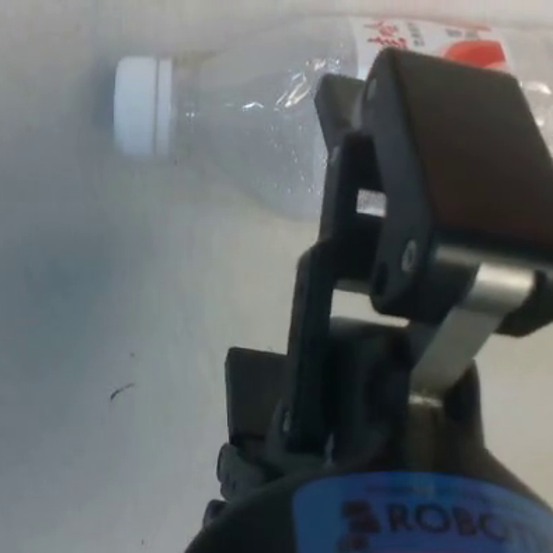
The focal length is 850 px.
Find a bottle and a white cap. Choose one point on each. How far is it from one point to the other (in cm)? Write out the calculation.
Bottle: at (235, 105), depth ≈ 26.8 cm
White cap: at (142, 105), depth ≈ 27.1 cm
Difference in the image plane ≈ 2.9 cm
Depth difference = 27.1 - 26.8 = 0.3 cm
Straight-line distance = √(difference in the image plane² + depth difference²) = √(2.9² + 0.3²) = 2.9 cm
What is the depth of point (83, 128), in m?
0.323
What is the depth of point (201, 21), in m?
0.296
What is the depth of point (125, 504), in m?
0.479
